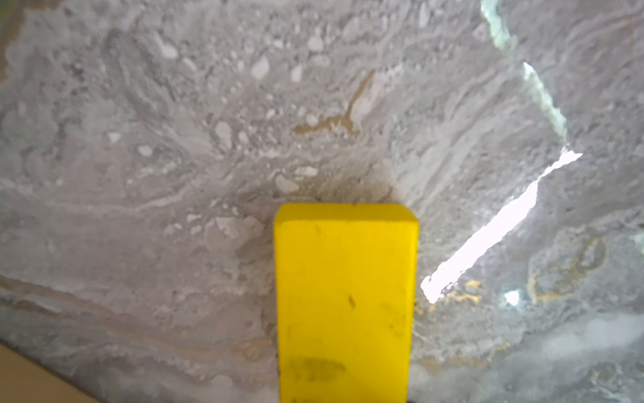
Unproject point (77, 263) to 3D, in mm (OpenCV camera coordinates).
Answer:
(-61, 15, 91)

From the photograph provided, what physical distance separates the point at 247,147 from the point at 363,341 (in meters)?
0.048

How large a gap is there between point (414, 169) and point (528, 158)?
27 mm

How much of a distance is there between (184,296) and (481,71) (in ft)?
0.287

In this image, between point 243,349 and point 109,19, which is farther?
point 243,349

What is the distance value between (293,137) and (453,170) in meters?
0.038

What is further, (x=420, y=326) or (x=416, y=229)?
(x=420, y=326)

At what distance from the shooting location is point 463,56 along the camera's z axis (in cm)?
7.4

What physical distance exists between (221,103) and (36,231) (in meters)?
0.055

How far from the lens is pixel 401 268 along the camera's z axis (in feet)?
0.236

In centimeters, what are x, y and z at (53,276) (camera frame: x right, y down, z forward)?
(-6.7, 1.8, 9.2)

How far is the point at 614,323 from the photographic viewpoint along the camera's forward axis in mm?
93

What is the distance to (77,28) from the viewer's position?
0.075 metres

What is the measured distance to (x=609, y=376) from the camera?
98mm

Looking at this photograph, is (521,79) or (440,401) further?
(440,401)

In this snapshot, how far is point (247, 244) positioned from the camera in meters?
0.088

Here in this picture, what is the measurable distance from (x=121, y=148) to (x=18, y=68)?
2.3 cm

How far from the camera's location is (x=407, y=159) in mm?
81

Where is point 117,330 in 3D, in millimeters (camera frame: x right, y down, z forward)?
(-55, 33, 97)

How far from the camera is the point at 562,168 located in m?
0.081

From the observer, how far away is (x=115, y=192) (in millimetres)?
85
